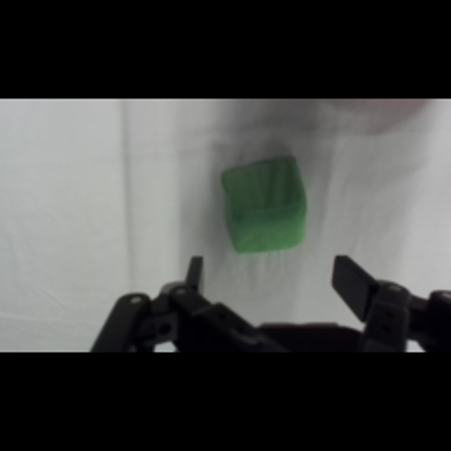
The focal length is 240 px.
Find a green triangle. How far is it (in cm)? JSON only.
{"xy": [264, 204], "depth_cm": 24.0}
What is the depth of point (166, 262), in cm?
30.4
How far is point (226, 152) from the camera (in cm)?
26.8
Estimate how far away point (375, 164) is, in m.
0.263
